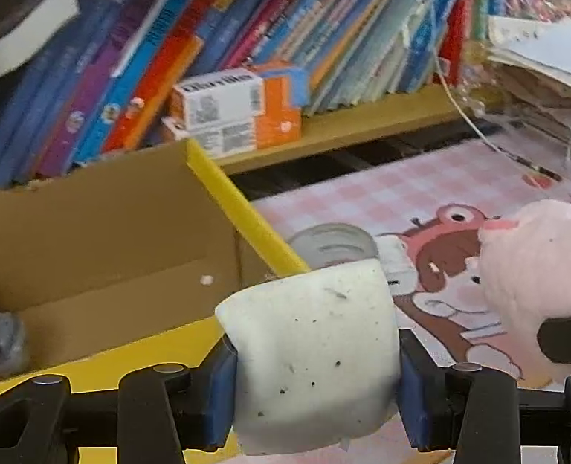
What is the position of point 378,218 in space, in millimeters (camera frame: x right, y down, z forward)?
(94, -13, 557)

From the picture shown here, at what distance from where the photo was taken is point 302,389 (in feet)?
0.432

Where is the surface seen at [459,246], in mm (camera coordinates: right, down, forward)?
(165, 15, 511)

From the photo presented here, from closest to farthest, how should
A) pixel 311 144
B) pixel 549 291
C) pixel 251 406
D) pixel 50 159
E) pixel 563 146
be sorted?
pixel 251 406, pixel 549 291, pixel 50 159, pixel 311 144, pixel 563 146

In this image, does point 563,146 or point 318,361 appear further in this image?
point 563,146

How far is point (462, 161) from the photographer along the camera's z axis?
65.8 centimetres

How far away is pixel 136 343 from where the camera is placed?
0.250 meters

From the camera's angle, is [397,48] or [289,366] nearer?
[289,366]

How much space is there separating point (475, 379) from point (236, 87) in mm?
498

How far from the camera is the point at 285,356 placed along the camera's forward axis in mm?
135

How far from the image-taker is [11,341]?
348mm

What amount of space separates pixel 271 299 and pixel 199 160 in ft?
0.959

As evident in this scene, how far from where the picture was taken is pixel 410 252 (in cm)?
50.5

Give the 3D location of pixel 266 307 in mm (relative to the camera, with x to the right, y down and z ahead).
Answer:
(-5, 20, 143)

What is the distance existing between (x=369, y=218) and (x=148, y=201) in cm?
22.6

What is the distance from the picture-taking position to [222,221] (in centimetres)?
40.5

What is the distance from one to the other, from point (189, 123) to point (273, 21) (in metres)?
0.160

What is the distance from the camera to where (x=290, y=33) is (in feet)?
2.000

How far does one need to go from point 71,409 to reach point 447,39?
2.510 feet

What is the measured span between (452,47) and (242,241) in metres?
0.529

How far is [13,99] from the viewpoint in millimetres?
505

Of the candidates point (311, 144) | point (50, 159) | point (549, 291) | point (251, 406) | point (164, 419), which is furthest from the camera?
point (311, 144)

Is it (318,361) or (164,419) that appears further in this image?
(318,361)
